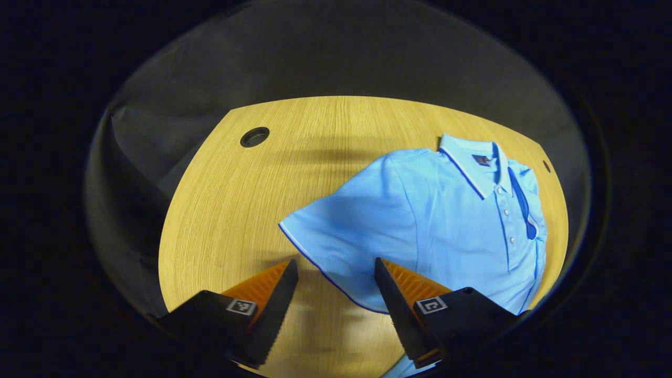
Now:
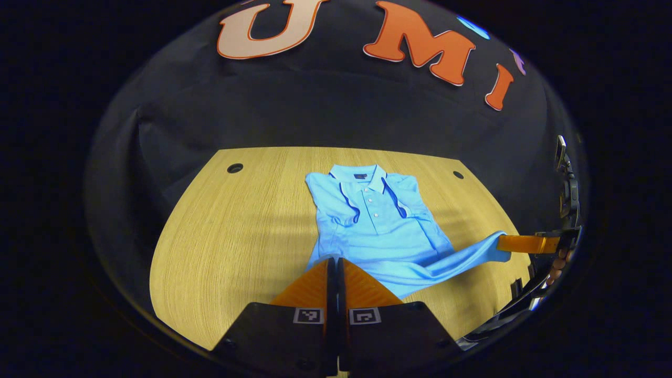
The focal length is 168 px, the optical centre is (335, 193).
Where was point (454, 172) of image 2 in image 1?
[543, 162]
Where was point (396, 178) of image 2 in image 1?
[516, 169]
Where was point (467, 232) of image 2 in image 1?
out of view
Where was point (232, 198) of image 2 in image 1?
[250, 206]
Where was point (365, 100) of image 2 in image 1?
out of view
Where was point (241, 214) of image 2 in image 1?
[276, 253]
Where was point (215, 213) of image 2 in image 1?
[221, 245]
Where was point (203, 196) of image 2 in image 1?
[200, 201]
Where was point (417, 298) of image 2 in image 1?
out of view
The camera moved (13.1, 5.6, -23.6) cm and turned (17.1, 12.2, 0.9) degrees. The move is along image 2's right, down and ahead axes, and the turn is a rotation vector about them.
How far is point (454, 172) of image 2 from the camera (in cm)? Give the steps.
In image 1: (543, 162)
Lens distortion: too large to triangulate
Depth by eye ≈ 60.1 cm
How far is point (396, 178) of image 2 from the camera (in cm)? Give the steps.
In image 1: (516, 169)
Lens distortion: too large to triangulate
Depth by eye ≈ 49.1 cm
